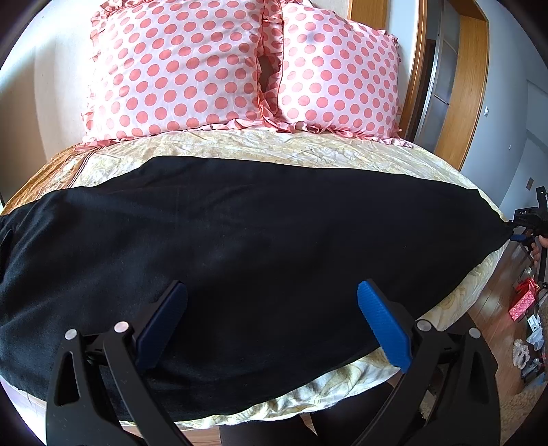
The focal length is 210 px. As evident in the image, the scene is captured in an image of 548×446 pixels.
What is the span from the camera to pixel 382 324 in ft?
0.26

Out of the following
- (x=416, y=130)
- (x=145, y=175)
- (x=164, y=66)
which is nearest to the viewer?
(x=145, y=175)

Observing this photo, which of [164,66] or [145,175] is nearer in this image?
[145,175]

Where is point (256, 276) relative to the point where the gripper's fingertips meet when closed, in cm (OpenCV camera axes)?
(-1.1, 0.0, 0.9)

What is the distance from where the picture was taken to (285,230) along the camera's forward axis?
0.17 metres

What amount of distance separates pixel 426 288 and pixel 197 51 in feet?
1.82

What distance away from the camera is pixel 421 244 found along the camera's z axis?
17.9 centimetres

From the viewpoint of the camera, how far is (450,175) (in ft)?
1.45

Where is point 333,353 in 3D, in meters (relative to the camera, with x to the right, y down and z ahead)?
(0.035, 0.076, 0.104)

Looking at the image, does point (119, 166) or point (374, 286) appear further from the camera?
point (119, 166)

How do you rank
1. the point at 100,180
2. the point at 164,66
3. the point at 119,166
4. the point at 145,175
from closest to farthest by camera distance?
1. the point at 145,175
2. the point at 100,180
3. the point at 119,166
4. the point at 164,66

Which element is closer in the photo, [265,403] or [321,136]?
[265,403]

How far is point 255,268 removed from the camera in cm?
14.4

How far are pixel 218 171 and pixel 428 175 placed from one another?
44.8cm

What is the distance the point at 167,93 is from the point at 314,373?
505 millimetres

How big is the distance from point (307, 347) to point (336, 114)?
1.690ft

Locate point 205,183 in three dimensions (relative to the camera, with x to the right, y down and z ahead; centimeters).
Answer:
(-7.2, -4.4, 21.3)

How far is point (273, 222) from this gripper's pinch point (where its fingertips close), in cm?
6.2

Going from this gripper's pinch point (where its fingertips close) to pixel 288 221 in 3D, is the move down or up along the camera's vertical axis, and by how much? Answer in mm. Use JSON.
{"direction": "up", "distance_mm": 37}

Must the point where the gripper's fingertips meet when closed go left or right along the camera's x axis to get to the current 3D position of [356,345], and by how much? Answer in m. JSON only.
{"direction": "right", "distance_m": 0.052}

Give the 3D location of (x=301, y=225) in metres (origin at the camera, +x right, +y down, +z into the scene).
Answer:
(0.024, 0.001, 0.179)

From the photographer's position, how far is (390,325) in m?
0.07

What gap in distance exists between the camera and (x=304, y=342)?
0.11 meters

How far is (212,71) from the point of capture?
35.6 cm

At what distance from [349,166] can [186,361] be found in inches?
13.74

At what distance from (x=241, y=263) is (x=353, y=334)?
0.09 m

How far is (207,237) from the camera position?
162 millimetres
